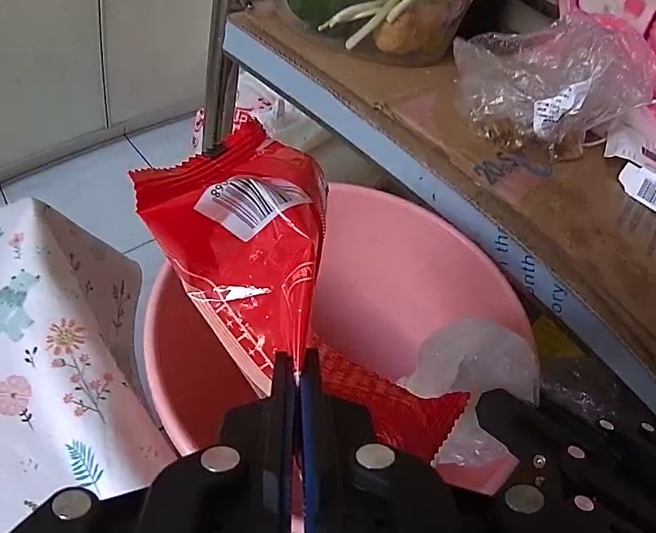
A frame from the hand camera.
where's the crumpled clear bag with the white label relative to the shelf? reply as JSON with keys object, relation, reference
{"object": "crumpled clear bag with white label", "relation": "on", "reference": "shelf"}
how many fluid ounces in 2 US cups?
16 fl oz
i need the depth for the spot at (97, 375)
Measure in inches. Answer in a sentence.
Its depth is about 8.2in.
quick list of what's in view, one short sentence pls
A pink tub, red wrappers, clear plastic bags, a shelf, a floral cloth and the black gripper.
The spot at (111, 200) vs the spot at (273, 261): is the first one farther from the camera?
yes
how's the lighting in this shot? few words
fairly even indoor light, some glare
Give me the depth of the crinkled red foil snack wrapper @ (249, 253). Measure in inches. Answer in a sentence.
That's 5.6in.
